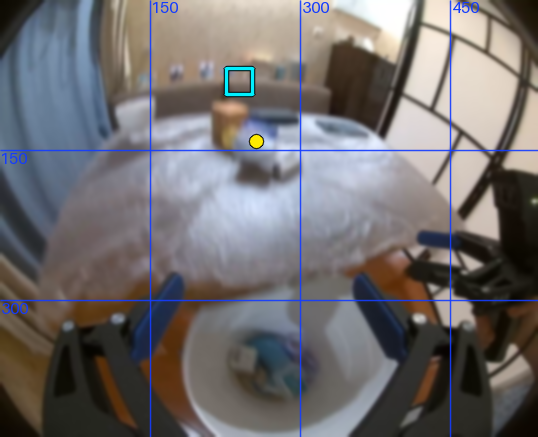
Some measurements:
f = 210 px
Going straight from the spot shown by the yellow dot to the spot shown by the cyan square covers 149.8 cm.
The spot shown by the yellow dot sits 25.2 cm from the camera.
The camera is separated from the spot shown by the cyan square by 136.3 cm.
